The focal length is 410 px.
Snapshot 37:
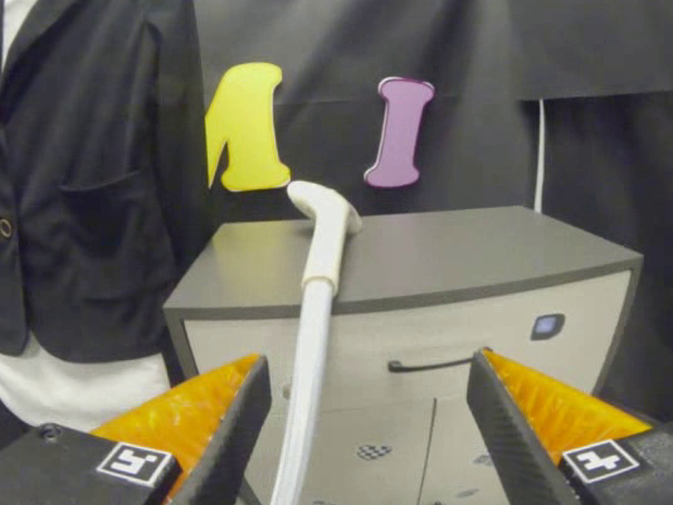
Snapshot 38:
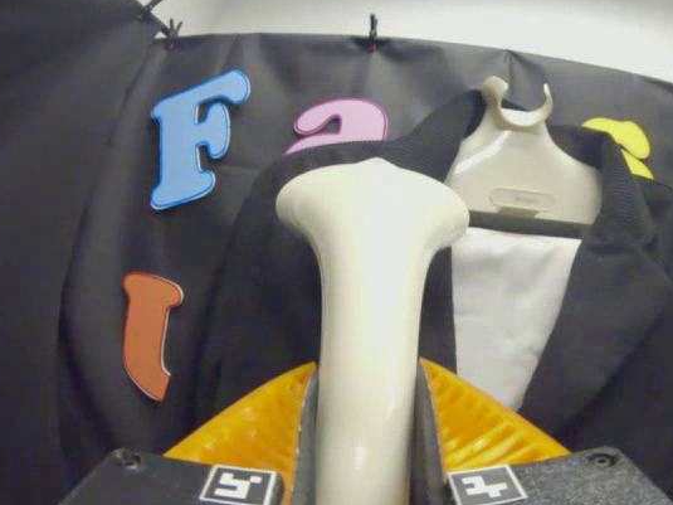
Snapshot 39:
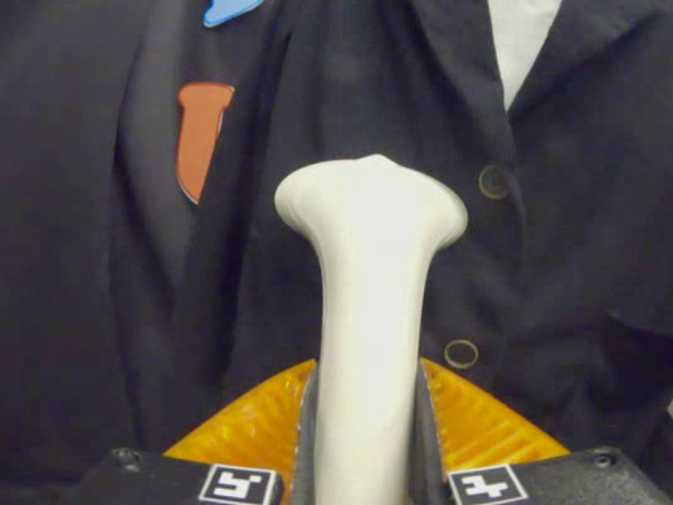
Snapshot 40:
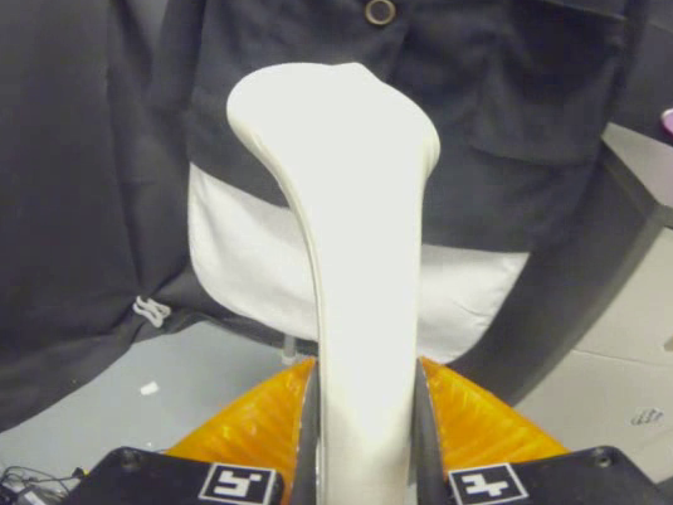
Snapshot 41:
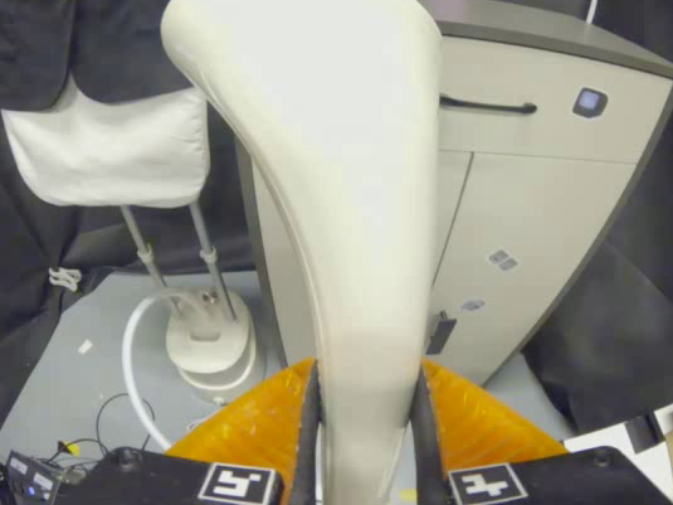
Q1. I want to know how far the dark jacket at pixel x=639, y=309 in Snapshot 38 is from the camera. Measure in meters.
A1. I'd say 0.200 m.

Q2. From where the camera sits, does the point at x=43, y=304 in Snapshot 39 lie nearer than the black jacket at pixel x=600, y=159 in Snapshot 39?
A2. No

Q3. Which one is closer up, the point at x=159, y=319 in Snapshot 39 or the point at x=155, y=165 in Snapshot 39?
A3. The point at x=155, y=165 in Snapshot 39 is closer.

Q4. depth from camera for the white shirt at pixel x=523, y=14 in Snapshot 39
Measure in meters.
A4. Approximately 0.222 m.

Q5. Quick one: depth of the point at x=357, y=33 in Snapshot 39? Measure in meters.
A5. The camera is 0.247 m from the point at x=357, y=33 in Snapshot 39.

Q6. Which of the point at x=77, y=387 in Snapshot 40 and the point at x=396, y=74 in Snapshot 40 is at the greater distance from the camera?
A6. It's the point at x=77, y=387 in Snapshot 40.

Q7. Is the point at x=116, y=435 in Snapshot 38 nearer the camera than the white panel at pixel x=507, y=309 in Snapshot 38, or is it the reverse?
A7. The white panel at pixel x=507, y=309 in Snapshot 38, by the look of it.

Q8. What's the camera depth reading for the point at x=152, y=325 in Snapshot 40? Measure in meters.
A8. Close to 1.442 m.

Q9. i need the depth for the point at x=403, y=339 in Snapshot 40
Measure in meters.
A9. I'd estimate 0.127 m.

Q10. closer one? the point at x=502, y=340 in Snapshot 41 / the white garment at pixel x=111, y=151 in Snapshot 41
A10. It's the white garment at pixel x=111, y=151 in Snapshot 41.

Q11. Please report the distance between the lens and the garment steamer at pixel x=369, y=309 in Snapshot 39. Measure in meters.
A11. It's roughly 0.127 m from the lens.

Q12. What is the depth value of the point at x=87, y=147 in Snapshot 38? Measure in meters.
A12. Roughly 0.746 m.

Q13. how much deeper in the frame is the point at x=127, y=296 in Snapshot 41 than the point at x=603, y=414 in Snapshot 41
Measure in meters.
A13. The point at x=127, y=296 in Snapshot 41 is 0.528 m farther back.

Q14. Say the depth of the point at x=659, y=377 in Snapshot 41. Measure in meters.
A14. 0.737 m.

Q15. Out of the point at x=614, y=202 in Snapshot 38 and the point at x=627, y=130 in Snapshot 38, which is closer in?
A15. the point at x=614, y=202 in Snapshot 38

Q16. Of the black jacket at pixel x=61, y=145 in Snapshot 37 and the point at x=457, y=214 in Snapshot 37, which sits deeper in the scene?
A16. The point at x=457, y=214 in Snapshot 37.

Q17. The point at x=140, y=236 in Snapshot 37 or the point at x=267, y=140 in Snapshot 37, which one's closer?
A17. That's the point at x=140, y=236 in Snapshot 37.

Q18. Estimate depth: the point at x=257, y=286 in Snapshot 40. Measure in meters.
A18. 0.411 m or so.

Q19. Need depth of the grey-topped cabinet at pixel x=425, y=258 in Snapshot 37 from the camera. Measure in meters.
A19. 0.449 m from the camera.

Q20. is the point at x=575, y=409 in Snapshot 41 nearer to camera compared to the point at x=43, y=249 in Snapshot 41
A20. Yes

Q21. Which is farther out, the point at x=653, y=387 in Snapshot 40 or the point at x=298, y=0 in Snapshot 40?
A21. I think the point at x=653, y=387 in Snapshot 40.

